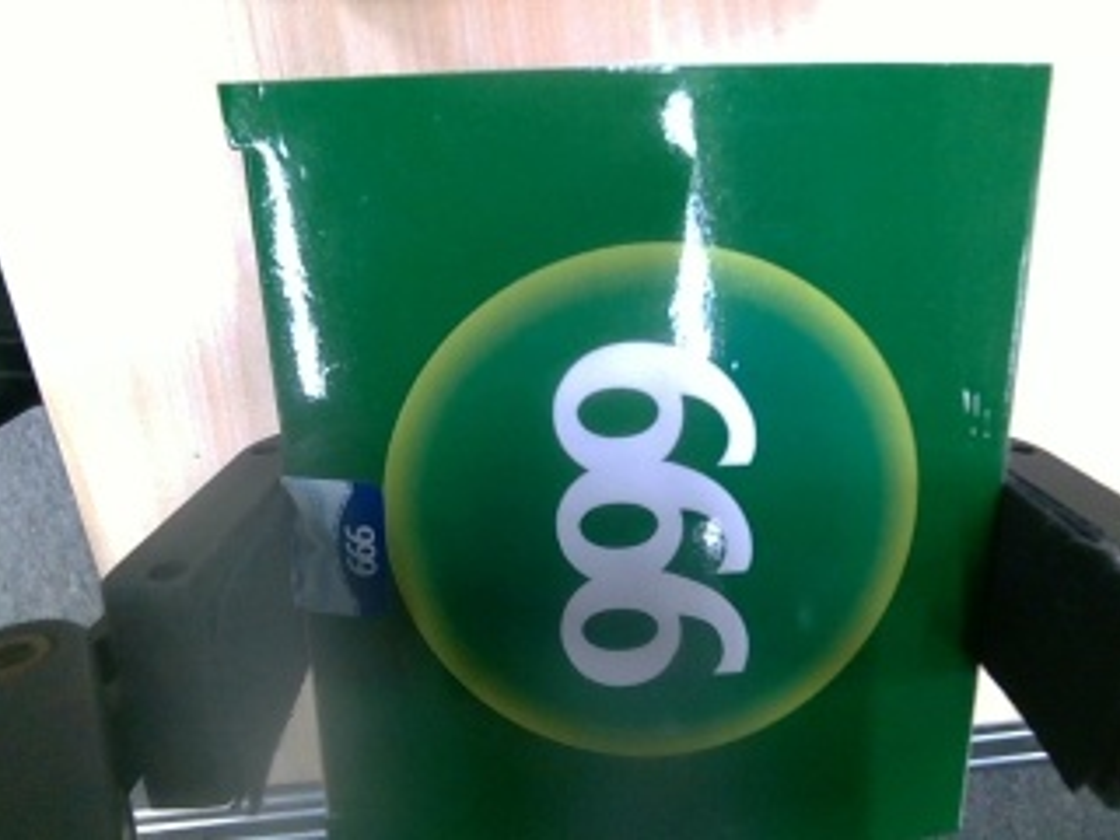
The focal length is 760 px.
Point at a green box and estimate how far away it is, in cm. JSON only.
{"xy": [642, 285], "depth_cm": 7.1}
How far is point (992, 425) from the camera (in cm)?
7.5
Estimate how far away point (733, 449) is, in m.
0.07
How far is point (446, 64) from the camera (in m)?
0.19
